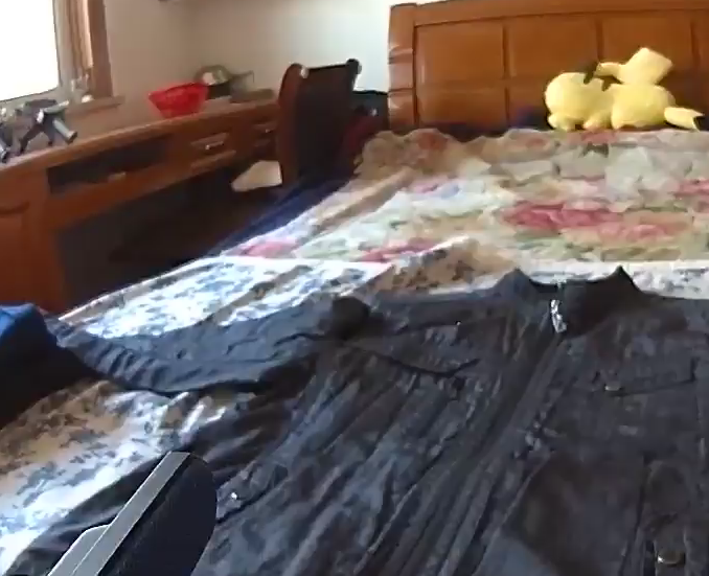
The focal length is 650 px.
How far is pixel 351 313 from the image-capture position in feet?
2.48

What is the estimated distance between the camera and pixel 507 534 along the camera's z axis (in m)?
0.38

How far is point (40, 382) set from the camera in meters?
0.70

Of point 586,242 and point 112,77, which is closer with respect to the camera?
point 586,242

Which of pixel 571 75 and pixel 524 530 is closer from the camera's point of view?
pixel 524 530

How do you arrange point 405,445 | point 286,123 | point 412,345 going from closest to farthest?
point 405,445, point 412,345, point 286,123

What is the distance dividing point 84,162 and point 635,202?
1.38m

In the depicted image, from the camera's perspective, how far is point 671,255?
0.90 m

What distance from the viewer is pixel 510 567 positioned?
13.93 inches

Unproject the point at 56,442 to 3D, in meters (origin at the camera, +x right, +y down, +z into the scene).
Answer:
(-0.315, 0.157, 0.607)

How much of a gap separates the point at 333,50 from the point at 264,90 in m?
0.34

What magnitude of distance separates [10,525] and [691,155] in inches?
65.65

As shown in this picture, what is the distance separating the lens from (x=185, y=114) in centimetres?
217.1

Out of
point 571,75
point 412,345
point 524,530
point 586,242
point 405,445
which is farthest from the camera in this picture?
point 571,75

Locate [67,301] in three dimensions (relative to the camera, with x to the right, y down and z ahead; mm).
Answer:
(-720, 36, 1492)

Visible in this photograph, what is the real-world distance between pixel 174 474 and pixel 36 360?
2.265 feet

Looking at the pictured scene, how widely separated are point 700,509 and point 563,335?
1.118 ft

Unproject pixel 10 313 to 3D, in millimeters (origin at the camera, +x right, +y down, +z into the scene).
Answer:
(-411, 31, 687)

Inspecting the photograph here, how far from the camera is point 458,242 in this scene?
37.12 inches

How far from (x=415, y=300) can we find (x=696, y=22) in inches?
64.27

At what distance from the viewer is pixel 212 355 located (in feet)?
2.44

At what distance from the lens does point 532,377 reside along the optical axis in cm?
61.5
